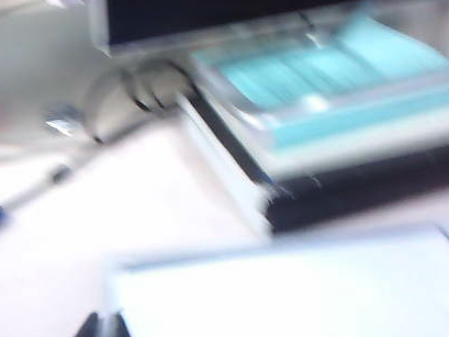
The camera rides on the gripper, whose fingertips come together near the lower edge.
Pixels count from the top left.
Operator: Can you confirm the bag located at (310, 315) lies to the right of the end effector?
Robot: yes
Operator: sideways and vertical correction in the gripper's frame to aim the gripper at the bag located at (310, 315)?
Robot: right by 13.0 cm / down by 24.1 cm
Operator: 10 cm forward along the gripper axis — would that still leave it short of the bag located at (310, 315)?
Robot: yes
